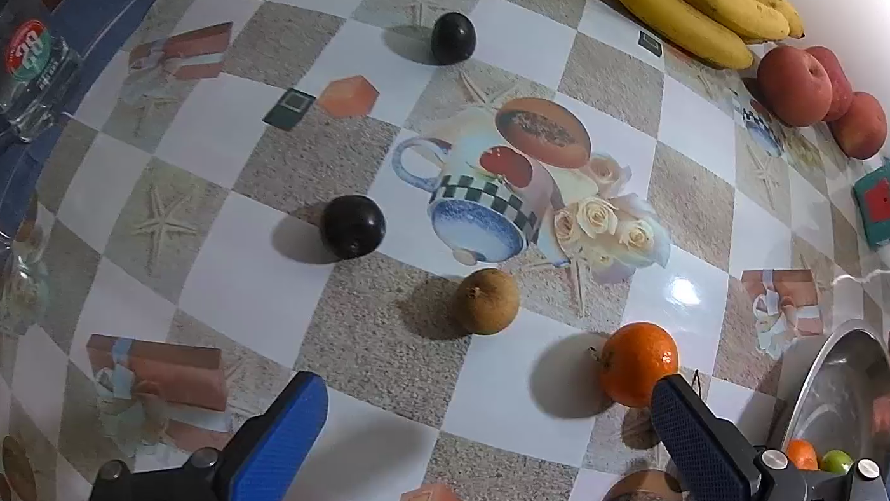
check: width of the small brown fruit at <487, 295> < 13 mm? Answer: Nope
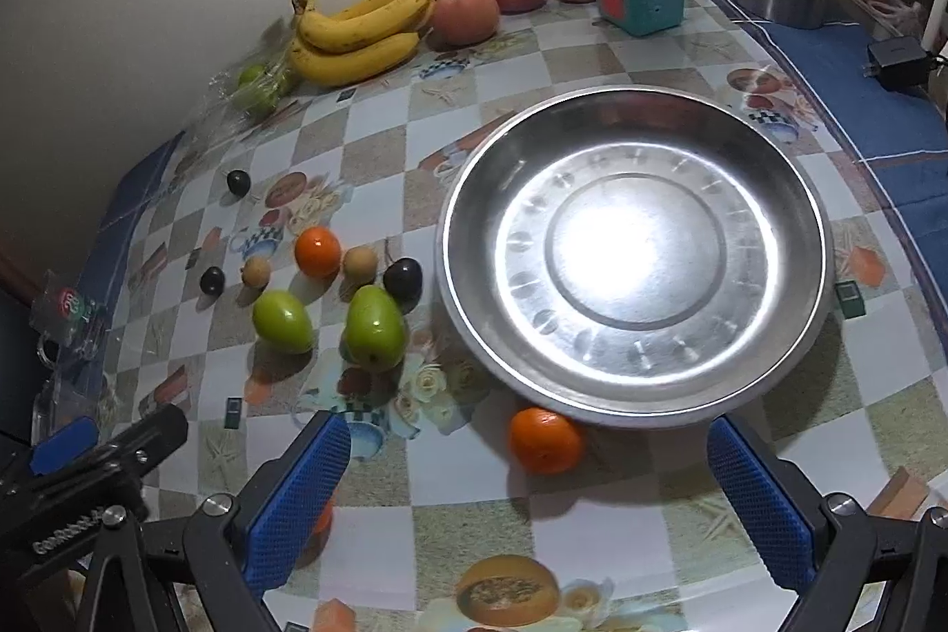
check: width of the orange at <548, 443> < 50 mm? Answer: Yep
